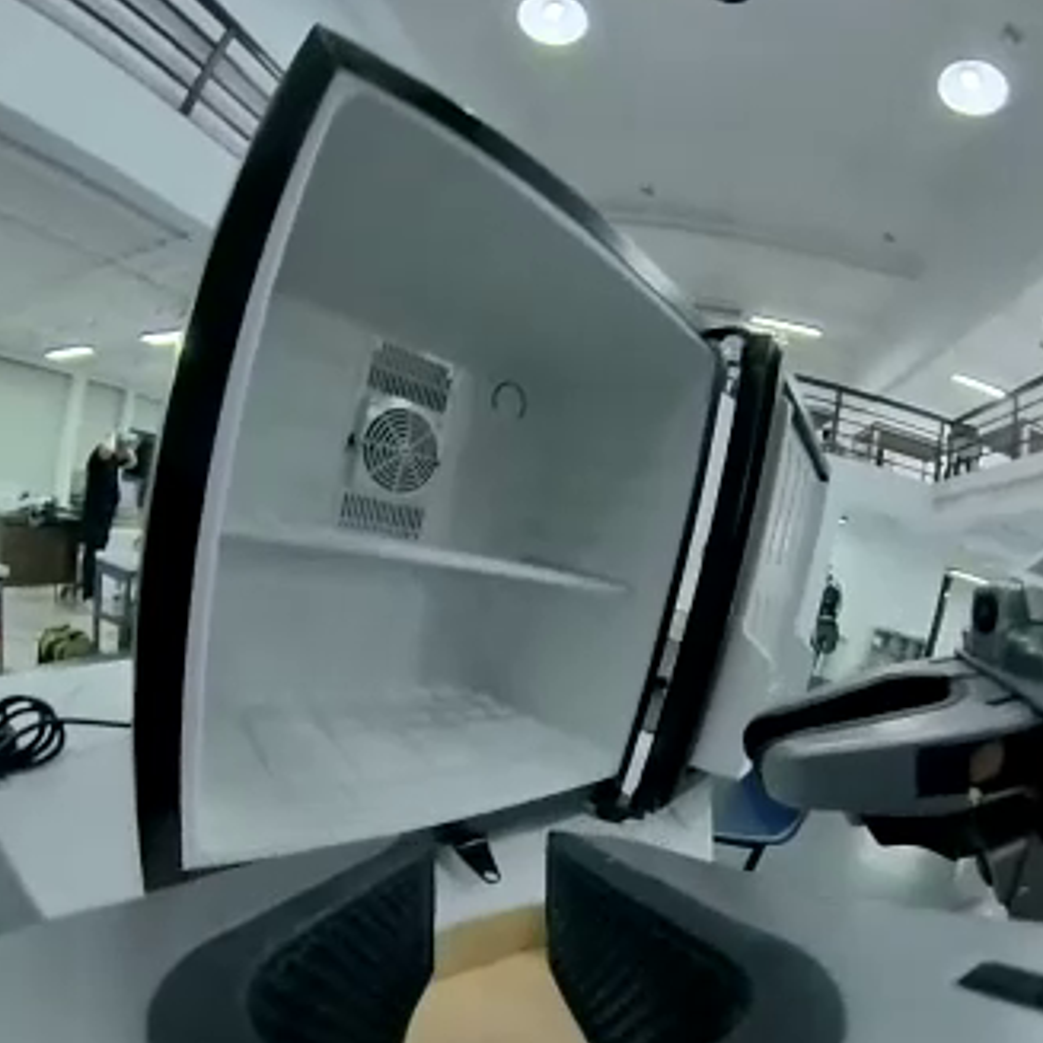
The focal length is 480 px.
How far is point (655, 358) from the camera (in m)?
0.426
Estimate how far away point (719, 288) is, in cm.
499.9
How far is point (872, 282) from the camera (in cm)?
413.0
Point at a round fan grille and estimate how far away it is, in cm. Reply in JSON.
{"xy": [400, 444], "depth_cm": 44.2}
